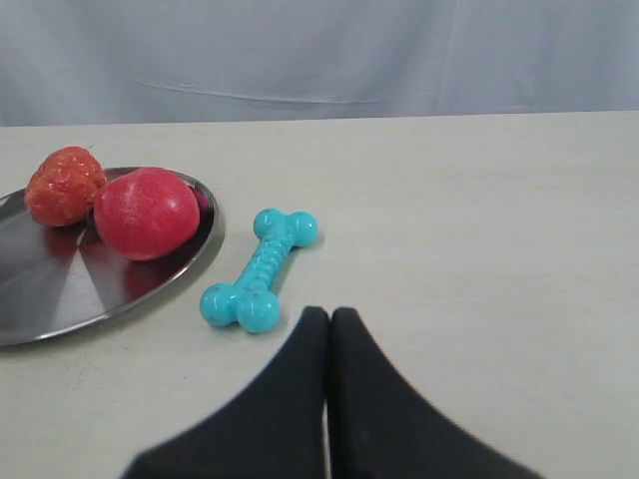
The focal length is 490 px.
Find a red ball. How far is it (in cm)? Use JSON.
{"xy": [145, 210], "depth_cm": 40.0}
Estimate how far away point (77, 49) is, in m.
1.04
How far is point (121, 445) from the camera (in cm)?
30.0
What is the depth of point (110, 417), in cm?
31.6
